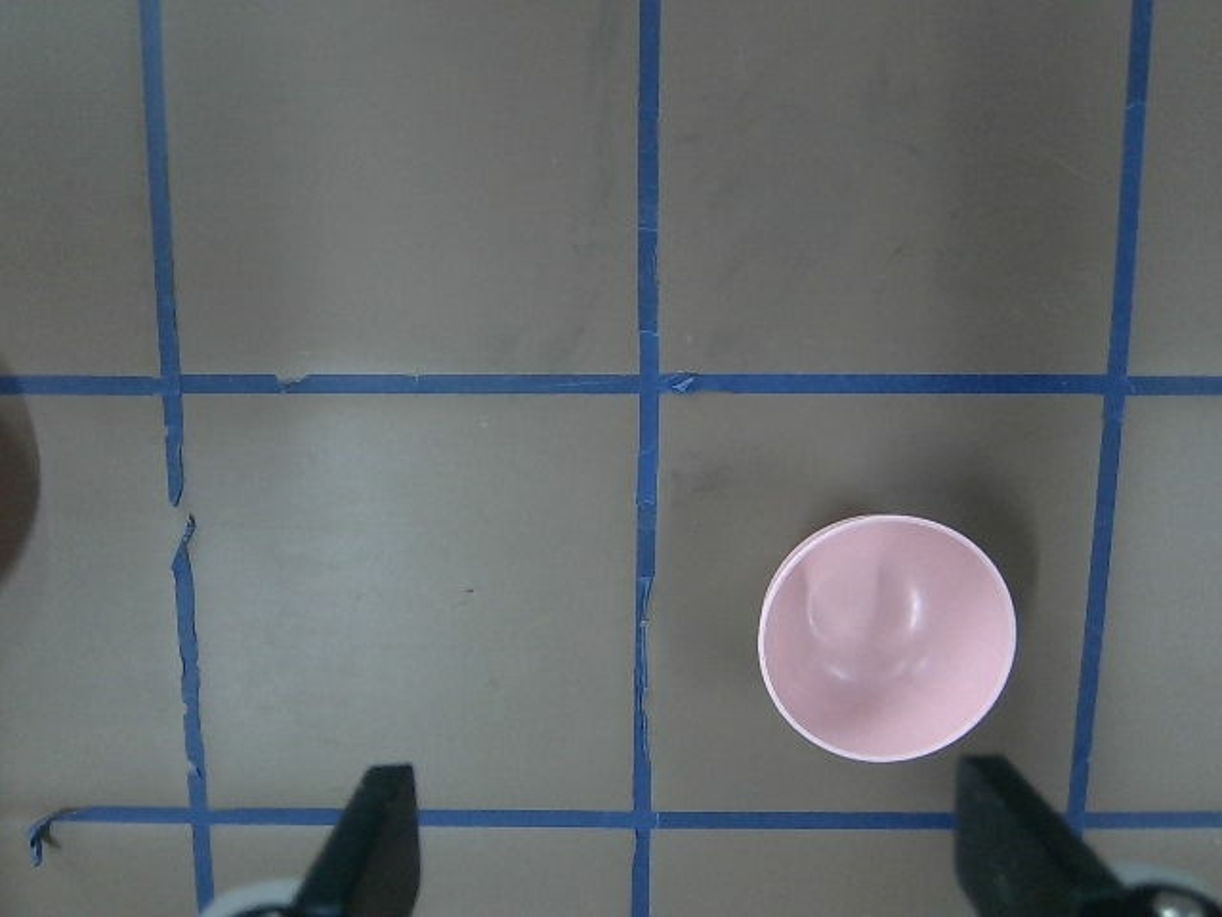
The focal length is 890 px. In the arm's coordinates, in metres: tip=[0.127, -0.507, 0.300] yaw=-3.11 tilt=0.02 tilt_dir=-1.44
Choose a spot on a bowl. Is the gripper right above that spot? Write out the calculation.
Bowl: at (888, 637)
Where the gripper would land: (644, 524)
Gap right in the picture ≈ 0.126 m
Gap up in the picture ≈ -0.063 m
Picture right, in the arm's axes = (cos(yaw), sin(yaw)) = (cos(-3.11), sin(-3.11)) = (-1.000, -0.032)
Picture up, in the arm's axes = (-sin(yaw), cos(yaw)) = (0.032, -1.000)
Move = gap right × picture right + gap up × picture up = 0.126 × (-1.000, -0.032) + (-0.063) × (0.032, -1.000) = (-0.128, 0.059) m
Target = tip + move = (0.127, -0.507) + (-0.128, 0.059) = (-0.001, -0.448) m
Distance to move = √((-0.128)² + 0.059²) = 0.141 m
Lined up (within 0.02 m)? 0.141 ≥ 0.02, so no
